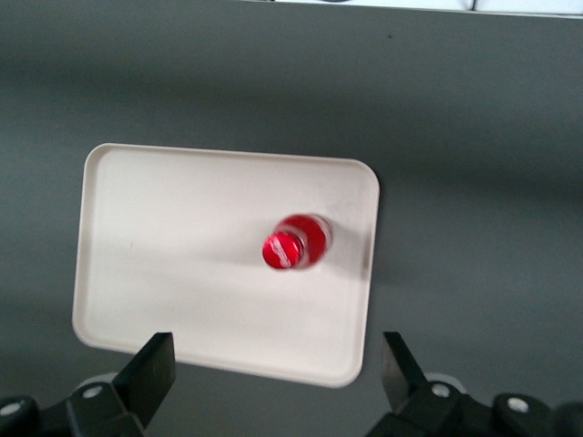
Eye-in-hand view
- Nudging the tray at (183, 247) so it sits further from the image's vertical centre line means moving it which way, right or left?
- left
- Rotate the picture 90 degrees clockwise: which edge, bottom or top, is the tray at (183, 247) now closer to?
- top
